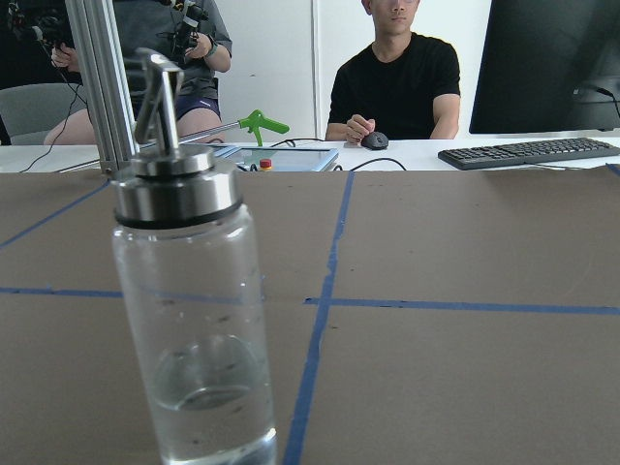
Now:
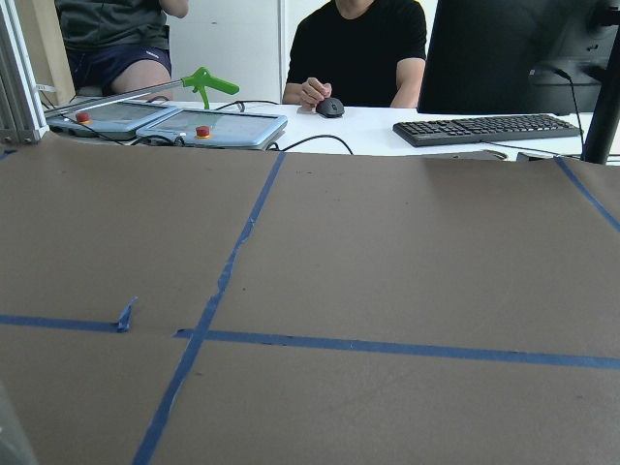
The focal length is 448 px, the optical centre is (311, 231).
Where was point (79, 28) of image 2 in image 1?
[139, 84]
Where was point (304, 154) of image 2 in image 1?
[372, 172]
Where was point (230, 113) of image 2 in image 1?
[284, 149]
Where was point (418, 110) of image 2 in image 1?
[471, 131]
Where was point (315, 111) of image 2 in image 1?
[360, 145]
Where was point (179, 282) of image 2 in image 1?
[294, 266]
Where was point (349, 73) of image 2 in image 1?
[388, 110]
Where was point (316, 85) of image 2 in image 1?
[361, 121]
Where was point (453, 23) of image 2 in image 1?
[501, 51]
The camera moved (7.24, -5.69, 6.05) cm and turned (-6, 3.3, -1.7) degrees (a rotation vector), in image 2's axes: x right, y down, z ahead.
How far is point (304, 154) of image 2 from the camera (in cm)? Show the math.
Same point in image 1: (372, 172)
Lens distortion: small
Without the rotation = (372, 172) rotated by (6, -3.3, 1.7) degrees = (349, 125)
Disparity in x = 349 − 304 = 45 px
Pixels from centre = 349 − 311 = 38 px
Depth = (focal length × move right − pixels from centre × move ahead) / disparity = (448 × 7.24 − 38 × 6.05) / 45 = (3243.52 − 229.9) / 45 = 3013.62 / 45 = 67.0 cm
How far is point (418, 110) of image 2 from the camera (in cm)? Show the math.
Same point in image 1: (471, 131)
Lens distortion: small
Without the rotation = (471, 131) rotated by (6, -3.3, 1.7) degrees = (450, 87)
Disparity in x = 450 − 418 = 32 px
Pixels from centre = 450 − 311 = 139 px
Depth = (focal length × move right − pixels from centre × move ahead) / disparity = (448 × 7.24 − 139 × 6.05) / 32 = (3243.52 − 840.95) / 32 = 2402.57 / 32 = 75.1 cm
